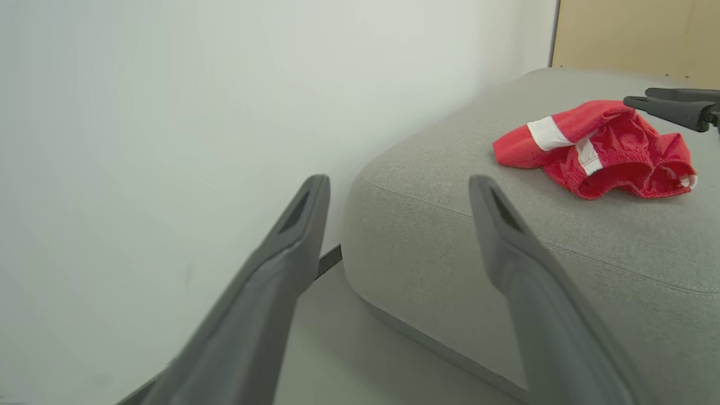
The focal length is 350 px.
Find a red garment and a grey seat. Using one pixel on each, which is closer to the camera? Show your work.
Red garment: pixel (594, 146), depth ≈ 44.1 cm
Grey seat: pixel (655, 254), depth ≈ 38.6 cm
Compare the depths: 38.6 < 44.1
Closer: grey seat
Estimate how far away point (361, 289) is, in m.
0.643
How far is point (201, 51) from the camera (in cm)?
55.0
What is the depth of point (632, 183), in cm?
43.8
